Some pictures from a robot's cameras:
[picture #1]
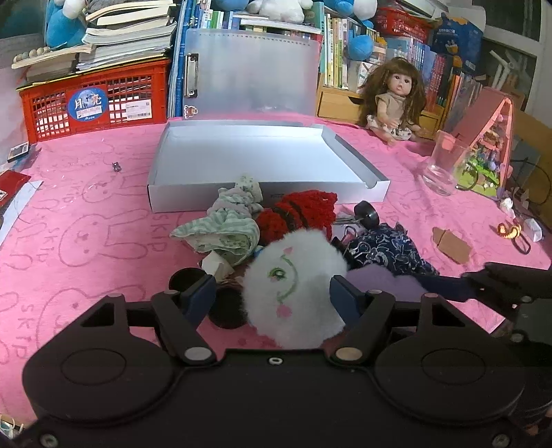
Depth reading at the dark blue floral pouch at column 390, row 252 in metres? 0.217 meters.
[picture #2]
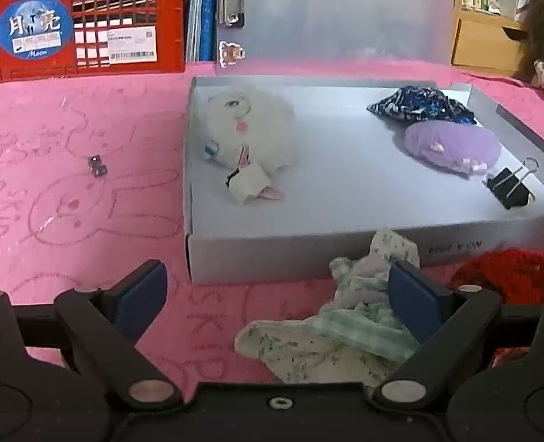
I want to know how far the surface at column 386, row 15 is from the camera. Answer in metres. Somewhere near 0.495 meters.
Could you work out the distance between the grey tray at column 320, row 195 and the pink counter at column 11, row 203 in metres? Approximately 0.220 meters.
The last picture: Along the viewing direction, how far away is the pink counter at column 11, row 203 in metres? The camera is 0.265 meters from the pink counter at column 11, row 203.
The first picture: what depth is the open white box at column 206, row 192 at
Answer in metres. 0.262 meters, roughly.
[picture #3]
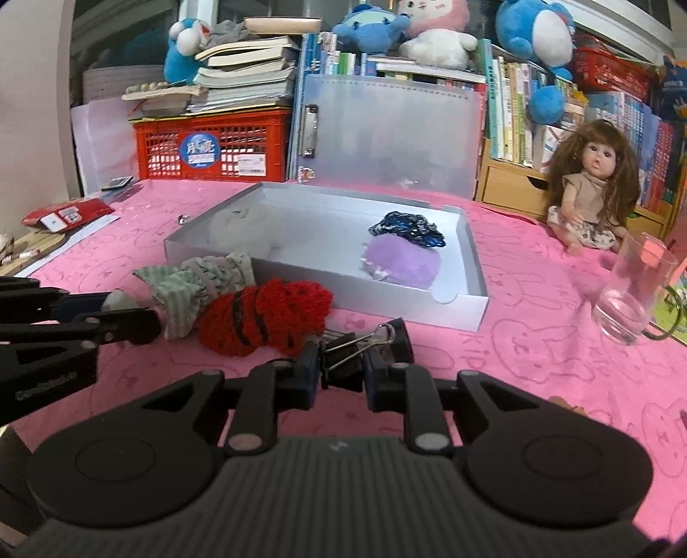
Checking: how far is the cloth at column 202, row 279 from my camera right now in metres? It's 0.214 meters away.
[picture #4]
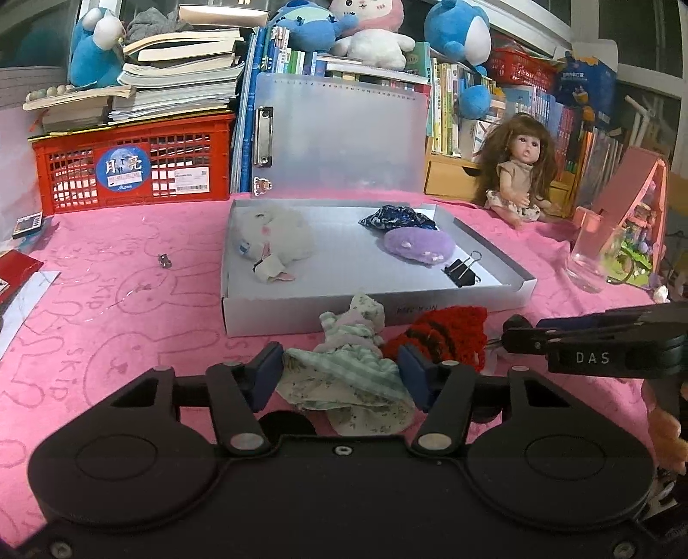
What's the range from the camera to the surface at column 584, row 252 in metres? 0.398 meters from the camera.
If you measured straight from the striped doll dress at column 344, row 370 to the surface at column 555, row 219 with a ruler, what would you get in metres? My estimate is 0.691 meters.
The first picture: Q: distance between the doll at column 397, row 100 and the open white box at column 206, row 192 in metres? Roughly 0.581 meters in a straight line.
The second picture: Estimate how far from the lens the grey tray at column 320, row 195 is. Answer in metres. Its depth is about 0.294 meters.
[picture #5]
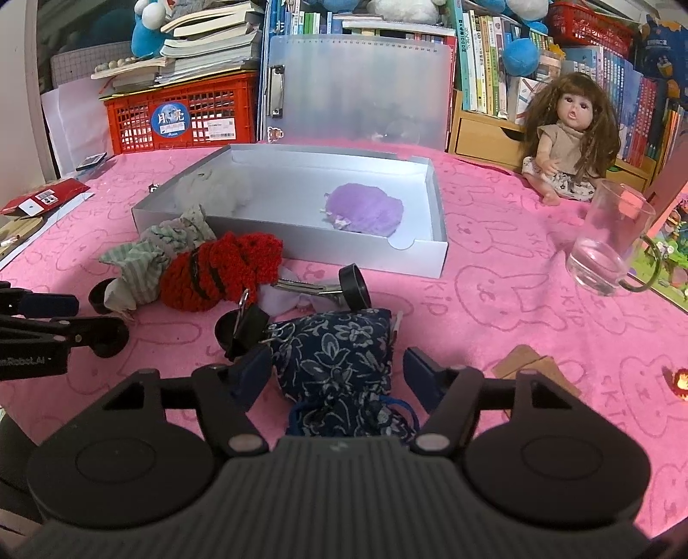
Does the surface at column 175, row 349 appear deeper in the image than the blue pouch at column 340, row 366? Yes
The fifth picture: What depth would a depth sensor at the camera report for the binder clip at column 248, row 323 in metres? Somewhere near 0.184 meters.
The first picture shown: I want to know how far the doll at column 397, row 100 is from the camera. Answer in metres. 0.576 meters.
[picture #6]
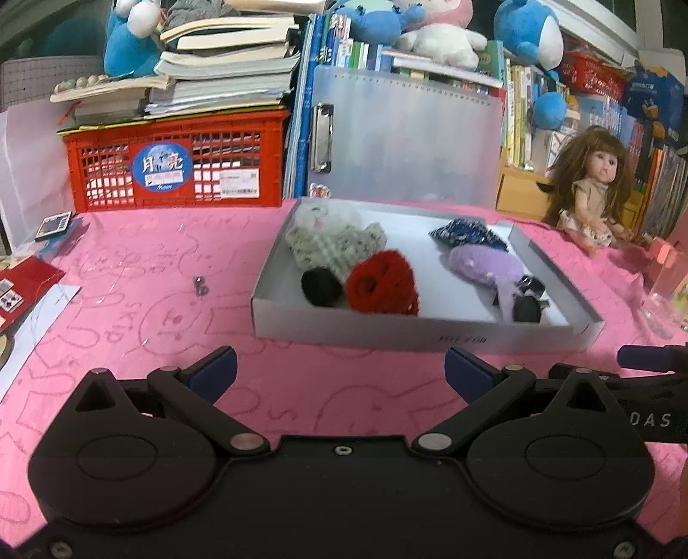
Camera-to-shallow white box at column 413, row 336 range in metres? 0.217 meters or so.
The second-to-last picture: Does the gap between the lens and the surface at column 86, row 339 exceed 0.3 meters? No
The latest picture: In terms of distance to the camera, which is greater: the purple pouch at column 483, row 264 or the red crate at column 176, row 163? I think the red crate.
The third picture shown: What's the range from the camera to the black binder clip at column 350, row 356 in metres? Roughly 0.129 meters from the viewpoint.
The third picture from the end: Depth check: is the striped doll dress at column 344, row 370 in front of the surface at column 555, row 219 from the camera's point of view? Yes
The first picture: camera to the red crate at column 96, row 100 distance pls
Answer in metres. Close to 0.421 meters.
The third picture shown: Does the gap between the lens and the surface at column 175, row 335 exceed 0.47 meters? No
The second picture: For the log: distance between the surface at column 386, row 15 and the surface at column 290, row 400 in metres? About 0.540 meters, straight-line.
